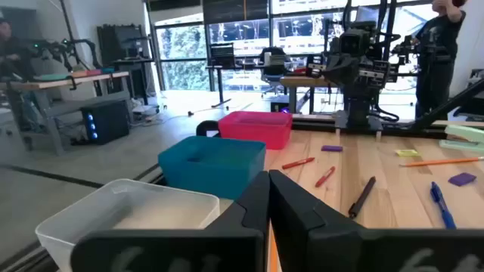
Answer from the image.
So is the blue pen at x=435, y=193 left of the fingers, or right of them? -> For the blue pen at x=435, y=193, it's right.
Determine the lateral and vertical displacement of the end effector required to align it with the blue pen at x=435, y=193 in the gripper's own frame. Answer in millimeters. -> The alignment correction needed for the blue pen at x=435, y=193 in gripper coordinates is 306 millimeters to the right and 167 millimeters down.
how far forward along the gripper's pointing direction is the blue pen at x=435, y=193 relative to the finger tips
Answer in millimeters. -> Roughly 252 millimeters.
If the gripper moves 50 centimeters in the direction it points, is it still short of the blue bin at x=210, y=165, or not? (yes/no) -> no
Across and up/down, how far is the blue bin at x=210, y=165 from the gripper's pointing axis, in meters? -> It's 0.068 meters to the left and 0.127 meters down.
